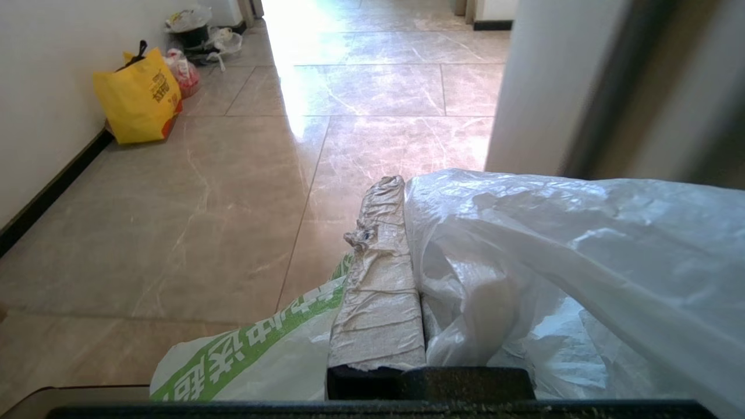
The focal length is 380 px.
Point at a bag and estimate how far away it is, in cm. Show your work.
Position in the image: (138, 93)
Edges: (104, 112), (175, 81)
Size in pixels = sqrt((175 - 104)^2 + (112 - 81)^2) = 77 px
True size: about 25.6 cm
Distance = focal length * true size / size in pixels = 380 * 25.6 / 77 = 126.3 cm
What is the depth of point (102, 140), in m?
1.291
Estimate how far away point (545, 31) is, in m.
0.263
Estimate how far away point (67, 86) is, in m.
1.162
